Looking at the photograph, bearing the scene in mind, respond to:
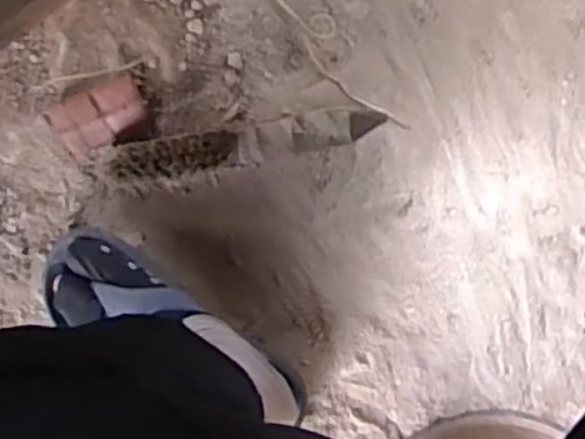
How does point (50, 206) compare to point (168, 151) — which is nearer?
point (168, 151)

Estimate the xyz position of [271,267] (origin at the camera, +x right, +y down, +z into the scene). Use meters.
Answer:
(-0.018, 0.041, 0.690)

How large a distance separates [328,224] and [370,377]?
0.140 metres

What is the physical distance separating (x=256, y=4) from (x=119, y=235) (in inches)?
9.01

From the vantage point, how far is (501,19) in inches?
25.18

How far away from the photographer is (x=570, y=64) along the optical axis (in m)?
0.639

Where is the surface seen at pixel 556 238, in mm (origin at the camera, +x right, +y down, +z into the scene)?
(223, 16, 674)

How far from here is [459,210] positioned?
67.6 centimetres

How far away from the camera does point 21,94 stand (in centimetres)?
68.1

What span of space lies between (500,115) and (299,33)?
17.9 centimetres

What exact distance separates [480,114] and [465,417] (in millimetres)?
261

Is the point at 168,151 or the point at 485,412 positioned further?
the point at 485,412

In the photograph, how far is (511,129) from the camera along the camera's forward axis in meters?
0.659

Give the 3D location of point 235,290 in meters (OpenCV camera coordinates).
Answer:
(-0.050, 0.063, 0.706)

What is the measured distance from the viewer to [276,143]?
642 mm

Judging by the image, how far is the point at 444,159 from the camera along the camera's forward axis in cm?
66.6

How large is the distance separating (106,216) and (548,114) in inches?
15.04

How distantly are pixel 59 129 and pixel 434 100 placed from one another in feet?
1.031

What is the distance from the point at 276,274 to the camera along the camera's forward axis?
2.271 ft

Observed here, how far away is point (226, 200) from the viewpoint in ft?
2.228
